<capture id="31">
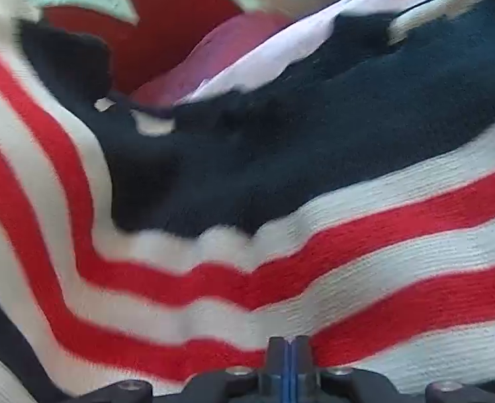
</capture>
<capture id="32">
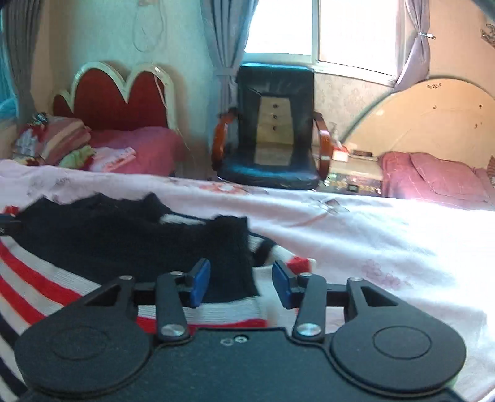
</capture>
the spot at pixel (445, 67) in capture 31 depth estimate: 20.4 centimeters.
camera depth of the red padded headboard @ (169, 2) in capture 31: 159.5 centimeters.
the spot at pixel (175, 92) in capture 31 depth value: 154.4 centimeters.
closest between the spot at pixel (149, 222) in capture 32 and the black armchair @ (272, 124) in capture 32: The spot at pixel (149, 222) in capture 32.
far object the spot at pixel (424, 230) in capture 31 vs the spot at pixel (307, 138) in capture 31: The spot at pixel (307, 138) in capture 31.
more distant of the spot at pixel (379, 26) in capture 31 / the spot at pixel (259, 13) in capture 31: The spot at pixel (259, 13) in capture 31.
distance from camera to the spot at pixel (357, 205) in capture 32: 28.4 centimeters.
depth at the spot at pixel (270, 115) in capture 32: 125.2 centimeters.
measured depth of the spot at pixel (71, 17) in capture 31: 169.9 centimeters.
